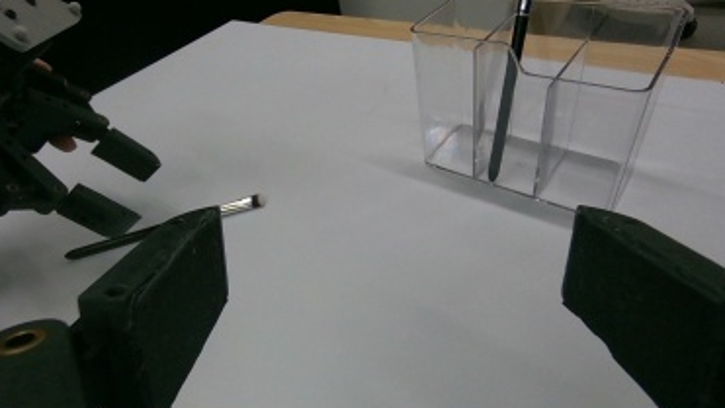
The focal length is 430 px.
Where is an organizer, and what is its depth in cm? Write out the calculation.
Location: (548, 168)
Edges: (537, 198), (550, 1)
Apparent size = sqrt((550 - 537)^2 + (198 - 1)^2) = 197 px
True size ≈ 11.6 cm
Distance = focal length * true size / apparent size = 430 * 11.6 / 197 = 25.3 cm
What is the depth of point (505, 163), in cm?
26.5
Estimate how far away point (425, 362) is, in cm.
20.5
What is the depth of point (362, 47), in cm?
49.0
